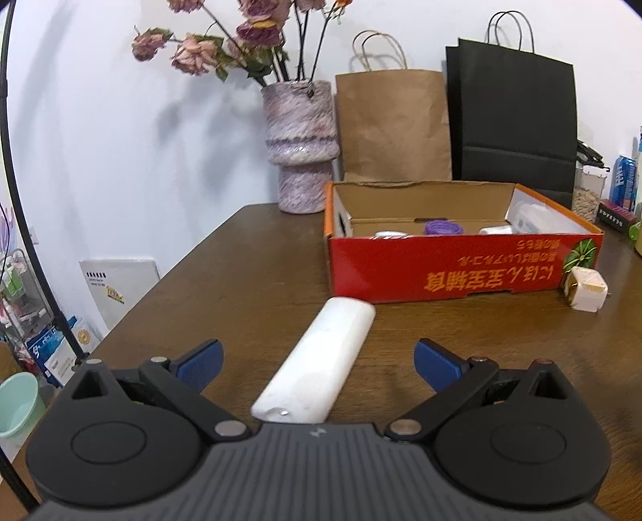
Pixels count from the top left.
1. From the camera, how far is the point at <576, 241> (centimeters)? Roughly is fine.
23 cm
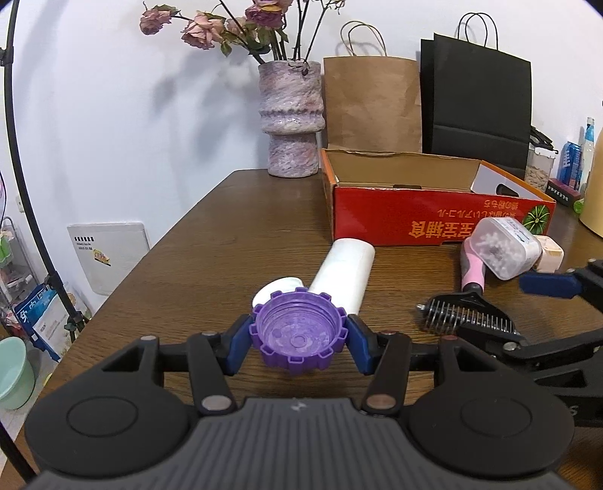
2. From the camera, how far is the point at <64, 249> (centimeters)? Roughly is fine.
91 cm
